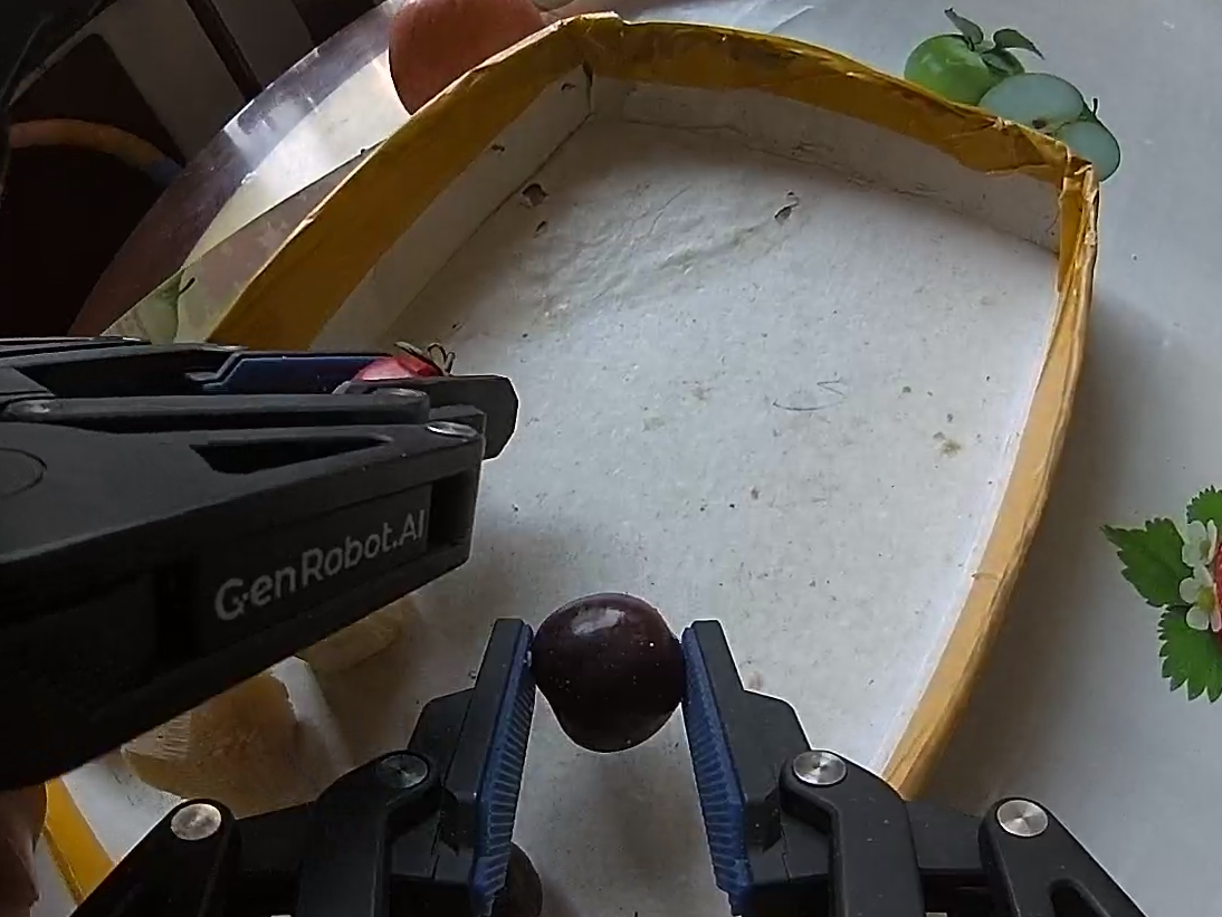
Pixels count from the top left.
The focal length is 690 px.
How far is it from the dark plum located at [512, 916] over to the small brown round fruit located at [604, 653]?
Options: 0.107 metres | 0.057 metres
0.057 metres

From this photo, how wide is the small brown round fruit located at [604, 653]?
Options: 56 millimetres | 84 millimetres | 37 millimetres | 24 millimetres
24 millimetres

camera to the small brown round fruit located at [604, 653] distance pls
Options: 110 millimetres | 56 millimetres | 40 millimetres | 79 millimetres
110 millimetres

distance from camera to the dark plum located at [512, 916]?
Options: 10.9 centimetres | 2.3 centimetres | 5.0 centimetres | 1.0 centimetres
10.9 centimetres

